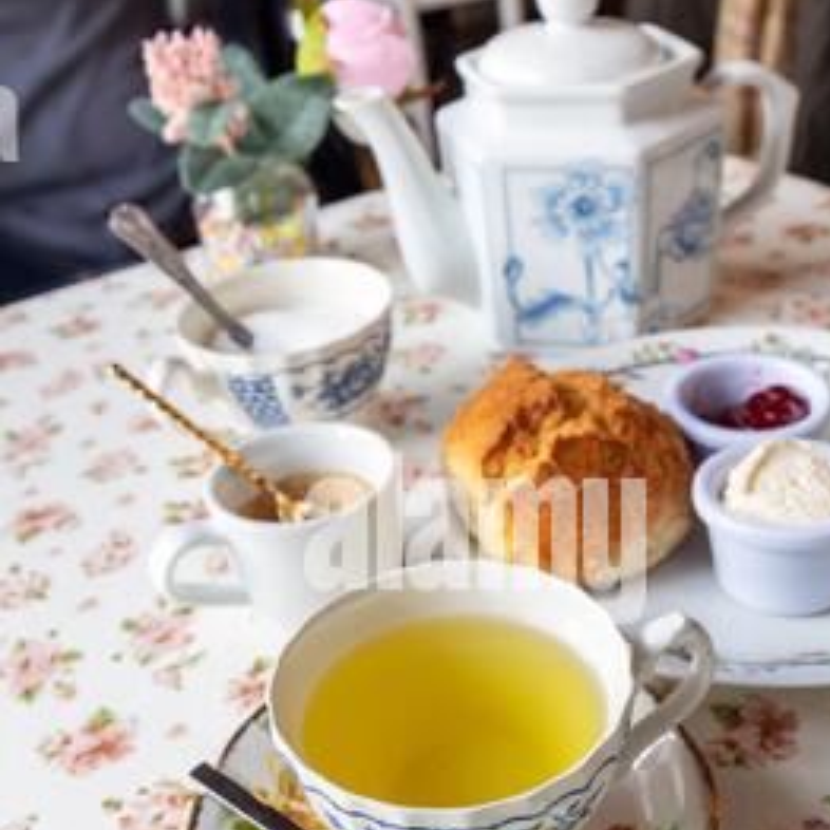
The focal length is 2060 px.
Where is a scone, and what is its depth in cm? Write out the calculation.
Location: (565, 460)
Opposite edges: (454, 419), (689, 530)
Apparent size = √((689 - 454)² + (530 - 419)²) = 260 px
Actual size ≈ 8.6 cm
Depth = focal length · actual size / apparent size = 2060 · 8.6 / 260 = 68.1 cm
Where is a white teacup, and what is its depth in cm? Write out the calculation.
Location: (505, 825)
Opposite edges: (315, 809), (701, 628)
Apparent size = √((701 - 315)² + (809 - 628)²) = 426 px
Actual size ≈ 11.4 cm
Depth = focal length · actual size / apparent size = 2060 · 11.4 / 426 = 55.1 cm
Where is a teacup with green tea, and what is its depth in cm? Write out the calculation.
Location: (470, 723)
Opposite edges: (289, 765), (711, 663)
Apparent size = √((711 - 289)² + (765 - 663)²) = 434 px
Actual size ≈ 12.3 cm
Depth = focal length · actual size / apparent size = 2060 · 12.3 / 434 = 58.4 cm
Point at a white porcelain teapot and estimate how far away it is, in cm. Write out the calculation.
Location: (574, 175)
Opposite edges: (397, 226), (796, 112)
Apparent size = √((796 - 397)² + (226 - 112)²) = 415 px
Actual size ≈ 16.7 cm
Depth = focal length · actual size / apparent size = 2060 · 16.7 / 415 = 82.9 cm
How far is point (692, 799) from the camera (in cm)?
58.5
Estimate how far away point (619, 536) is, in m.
0.67
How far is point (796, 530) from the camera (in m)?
0.64
